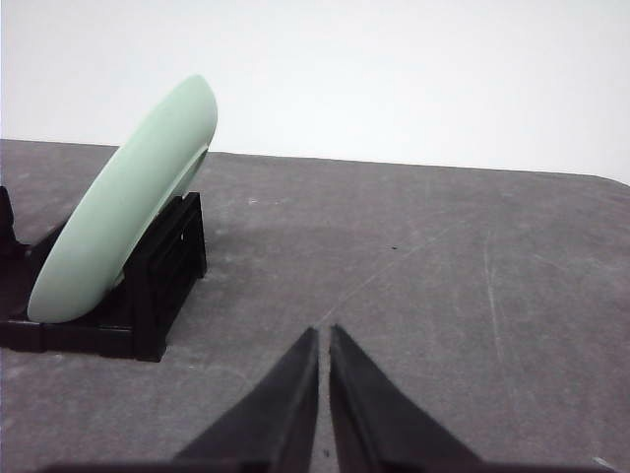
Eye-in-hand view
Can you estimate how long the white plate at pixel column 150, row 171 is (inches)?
6.8

